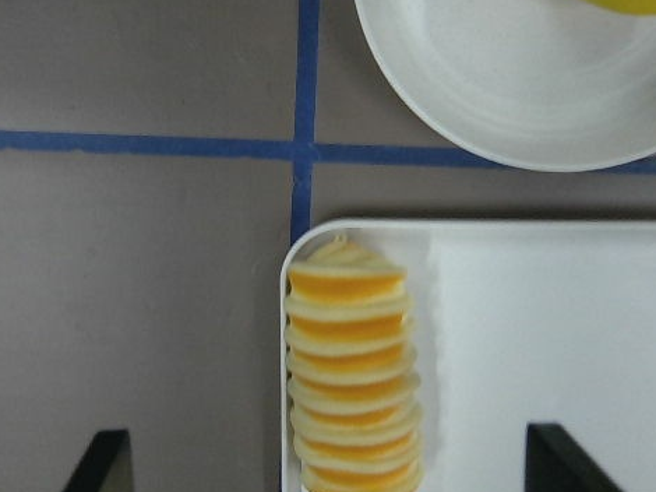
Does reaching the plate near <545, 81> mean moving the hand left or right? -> right
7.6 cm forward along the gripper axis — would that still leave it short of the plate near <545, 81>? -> yes
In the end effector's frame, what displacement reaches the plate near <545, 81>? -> 11.6 cm right / 10.1 cm up / 16.2 cm forward
